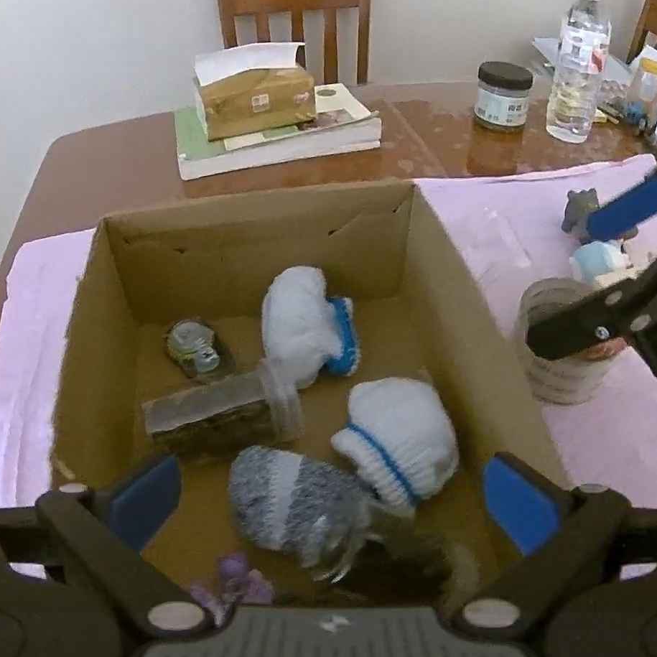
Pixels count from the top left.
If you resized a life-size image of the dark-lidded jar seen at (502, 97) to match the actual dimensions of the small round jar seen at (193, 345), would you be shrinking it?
yes
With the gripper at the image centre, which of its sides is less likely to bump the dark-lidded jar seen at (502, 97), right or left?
left
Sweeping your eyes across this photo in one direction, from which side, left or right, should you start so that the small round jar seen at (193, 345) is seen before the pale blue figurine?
left
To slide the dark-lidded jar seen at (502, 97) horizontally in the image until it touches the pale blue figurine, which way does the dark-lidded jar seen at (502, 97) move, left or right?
right
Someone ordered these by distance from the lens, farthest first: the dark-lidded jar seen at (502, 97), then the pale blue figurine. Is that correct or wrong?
correct
